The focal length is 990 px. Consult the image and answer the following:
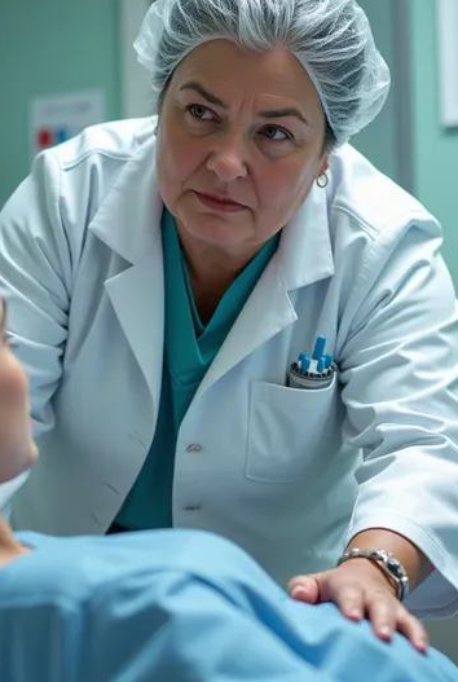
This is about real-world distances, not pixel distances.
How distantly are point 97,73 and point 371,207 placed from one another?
2.14 m

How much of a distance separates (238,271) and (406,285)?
0.25 metres

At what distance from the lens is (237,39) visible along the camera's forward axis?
1.23m

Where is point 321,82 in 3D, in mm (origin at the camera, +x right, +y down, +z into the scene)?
(122, -341, 1286)

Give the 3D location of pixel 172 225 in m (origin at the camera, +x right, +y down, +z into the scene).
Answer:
(-0.08, -0.17, 1.45)

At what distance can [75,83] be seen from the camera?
338 centimetres

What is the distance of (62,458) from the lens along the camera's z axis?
149cm

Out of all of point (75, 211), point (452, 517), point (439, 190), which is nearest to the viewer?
point (452, 517)

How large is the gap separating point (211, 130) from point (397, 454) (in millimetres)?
476

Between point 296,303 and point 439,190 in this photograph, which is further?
point 439,190

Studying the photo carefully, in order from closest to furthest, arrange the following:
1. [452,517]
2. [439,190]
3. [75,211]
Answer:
1. [452,517]
2. [75,211]
3. [439,190]

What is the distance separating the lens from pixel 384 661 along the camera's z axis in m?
0.83

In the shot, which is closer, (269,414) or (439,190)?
(269,414)

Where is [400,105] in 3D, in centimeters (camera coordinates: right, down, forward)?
(52, -71, 294)

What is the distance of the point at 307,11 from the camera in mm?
1255

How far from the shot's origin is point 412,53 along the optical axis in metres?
2.92

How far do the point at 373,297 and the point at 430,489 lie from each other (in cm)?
29

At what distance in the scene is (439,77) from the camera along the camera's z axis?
114 inches

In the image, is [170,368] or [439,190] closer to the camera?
[170,368]

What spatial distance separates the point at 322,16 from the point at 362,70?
0.37ft

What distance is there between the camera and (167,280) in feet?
4.71

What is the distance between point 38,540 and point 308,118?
646 millimetres

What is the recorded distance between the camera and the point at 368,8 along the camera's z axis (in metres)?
2.98
